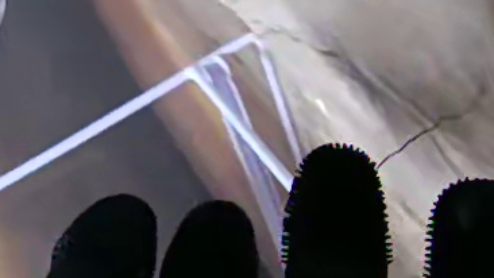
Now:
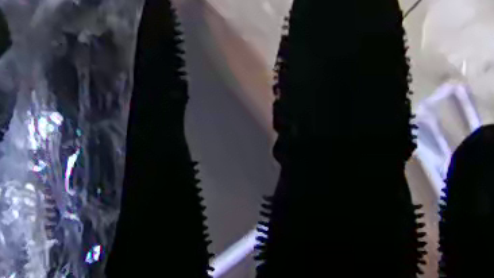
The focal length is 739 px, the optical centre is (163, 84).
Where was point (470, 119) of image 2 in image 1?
[261, 69]
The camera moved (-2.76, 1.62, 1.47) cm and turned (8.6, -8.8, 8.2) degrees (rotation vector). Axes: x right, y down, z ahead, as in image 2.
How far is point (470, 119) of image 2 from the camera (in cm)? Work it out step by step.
In image 1: (261, 69)
Lens distortion: small
Without the rotation = (261, 69) rotated by (-8.6, 8.8, -8.2) degrees = (386, 159)
Parallax in x = 386 - 470 = -84 px
Pixels from centre = 386 - 163 = 223 px
Depth = (focal length * move right - pixels from centre * move ahead) / parallax = (739 * (-2.76) - 223 * 1.47) / (-84) = (-2039.64 - 327.81) / (-84) = -2367.45 / (-84) = 28.2 cm
